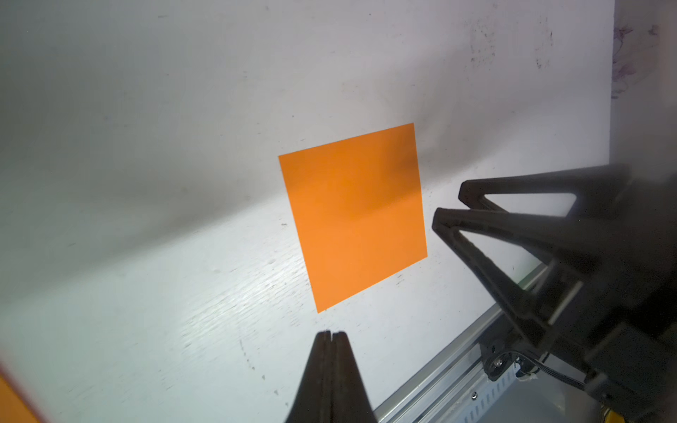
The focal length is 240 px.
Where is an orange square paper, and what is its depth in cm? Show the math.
Position in the image: (351, 181)
Endpoints: (345, 139), (380, 280)
Size in the image = √((380 − 345)² + (280 − 139)²) = 145 px
True size ≈ 11.8 cm
Distance = focal length × true size / size in the image = 240 × 11.8 / 145 = 19.5 cm
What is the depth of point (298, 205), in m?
0.170
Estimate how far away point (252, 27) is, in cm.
14.1
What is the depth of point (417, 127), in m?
0.203
